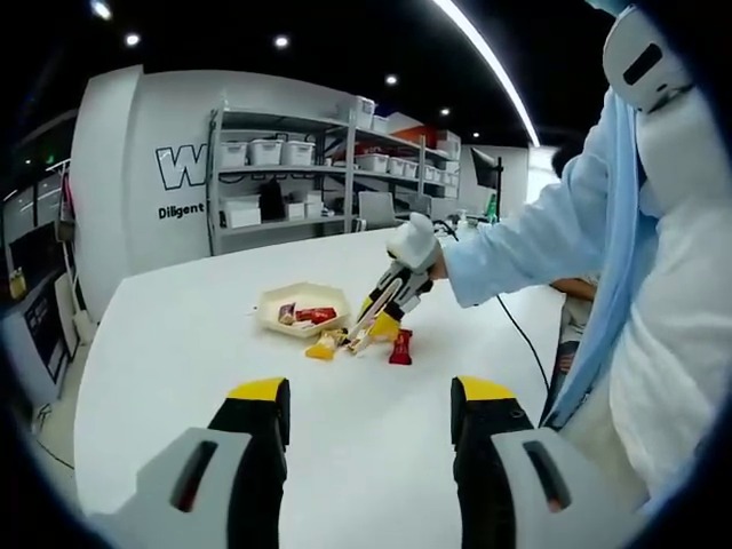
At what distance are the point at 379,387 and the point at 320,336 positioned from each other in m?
0.145

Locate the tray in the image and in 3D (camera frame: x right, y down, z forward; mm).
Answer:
(300, 309), at (-160, 81, 535)

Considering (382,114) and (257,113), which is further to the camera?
(382,114)

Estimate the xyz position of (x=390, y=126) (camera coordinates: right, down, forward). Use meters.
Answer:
(0.364, -2.671, 3.807)

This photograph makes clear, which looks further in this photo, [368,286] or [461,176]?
[461,176]

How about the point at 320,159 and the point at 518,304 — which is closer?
the point at 518,304

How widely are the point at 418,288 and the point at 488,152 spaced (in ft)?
19.679

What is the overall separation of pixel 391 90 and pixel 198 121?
10.147 ft

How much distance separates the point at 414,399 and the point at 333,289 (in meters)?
0.344

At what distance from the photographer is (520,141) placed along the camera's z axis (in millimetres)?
4225

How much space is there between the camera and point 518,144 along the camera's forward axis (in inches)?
168.98

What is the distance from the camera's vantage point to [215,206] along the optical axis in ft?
5.556

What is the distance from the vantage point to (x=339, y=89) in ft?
9.075

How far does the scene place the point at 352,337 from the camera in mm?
419

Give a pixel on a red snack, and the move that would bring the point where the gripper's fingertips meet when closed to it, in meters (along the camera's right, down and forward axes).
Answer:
(400, 347), offset (0.056, 0.077, 0.284)

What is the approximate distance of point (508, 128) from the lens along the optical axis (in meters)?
4.053

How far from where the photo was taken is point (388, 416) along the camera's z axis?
0.919 feet

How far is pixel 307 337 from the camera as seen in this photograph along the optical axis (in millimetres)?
435

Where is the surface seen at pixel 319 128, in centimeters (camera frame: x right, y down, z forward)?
(-61.9, -177.2, 253.7)
